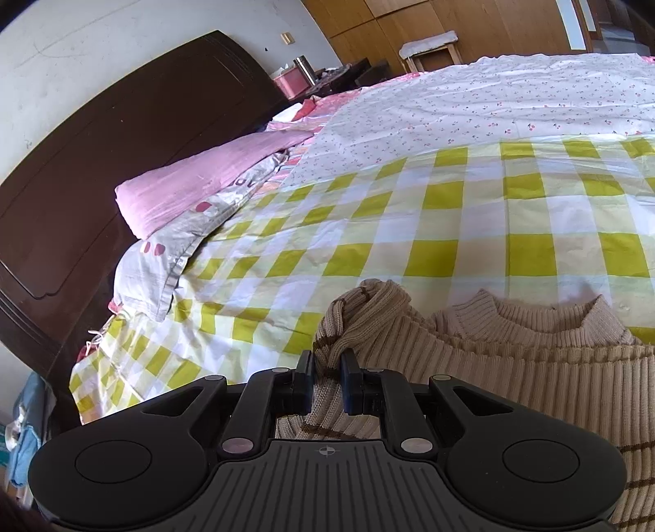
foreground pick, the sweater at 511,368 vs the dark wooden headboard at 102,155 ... The sweater.
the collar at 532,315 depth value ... 217 millimetres.
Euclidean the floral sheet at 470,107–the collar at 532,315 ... 544 millimetres.
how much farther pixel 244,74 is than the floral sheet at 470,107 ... 597 millimetres.
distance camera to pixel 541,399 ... 157 millimetres.
